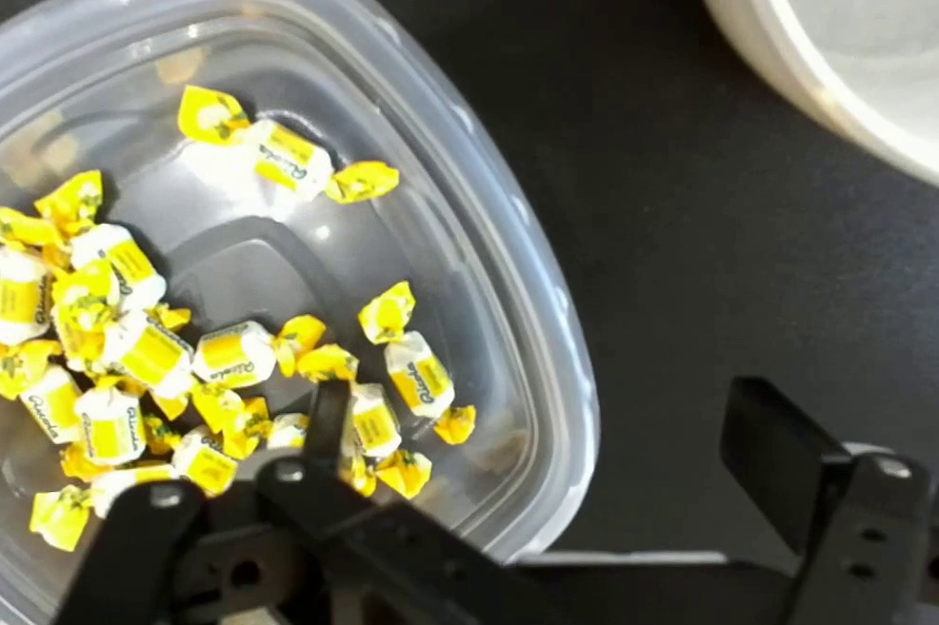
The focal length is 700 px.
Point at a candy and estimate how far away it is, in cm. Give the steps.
Position in the image: (17, 272)
Edge pixels: (13, 345), (19, 252)
Size in pixels = √((19 − 13)² + (345 − 252)²) = 93 px
Actual size ≈ 2.8 cm
Depth = focal length × actual size ÷ size in pixels = 700 × 2.8 ÷ 93 = 21.1 cm
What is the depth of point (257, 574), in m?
0.116
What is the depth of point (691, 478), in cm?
25.5
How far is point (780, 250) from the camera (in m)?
0.235
